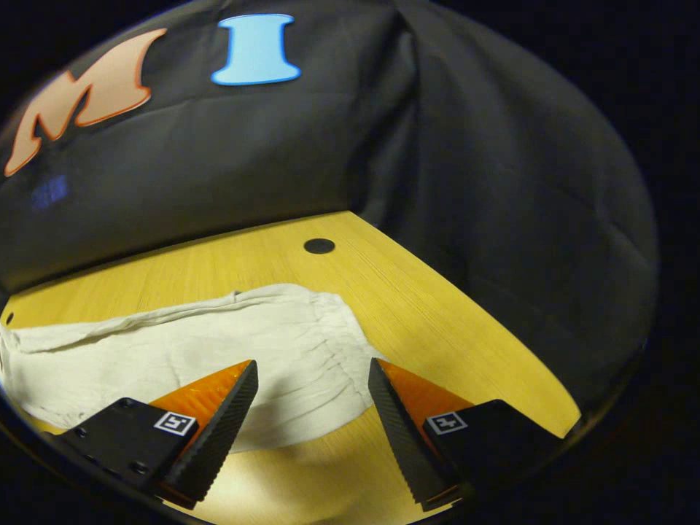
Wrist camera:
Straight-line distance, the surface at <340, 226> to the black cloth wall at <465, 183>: 35.6 cm.
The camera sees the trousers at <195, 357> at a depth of 17.0 cm.
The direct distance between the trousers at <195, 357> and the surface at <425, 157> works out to 66.2 cm.
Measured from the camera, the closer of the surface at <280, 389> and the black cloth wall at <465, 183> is the surface at <280, 389>.
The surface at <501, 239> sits 48.7 cm from the camera.
